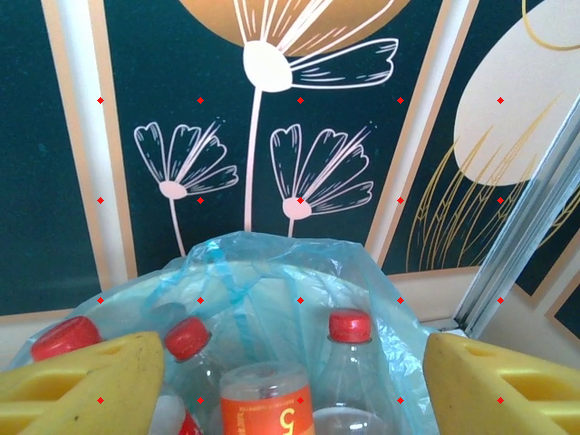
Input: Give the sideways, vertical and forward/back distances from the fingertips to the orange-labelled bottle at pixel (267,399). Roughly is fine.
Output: left 0.01 metres, down 0.12 metres, forward 0.07 metres
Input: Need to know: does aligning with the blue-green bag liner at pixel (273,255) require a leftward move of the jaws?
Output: yes
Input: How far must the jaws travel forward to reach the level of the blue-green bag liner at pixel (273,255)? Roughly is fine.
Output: 0.16 metres
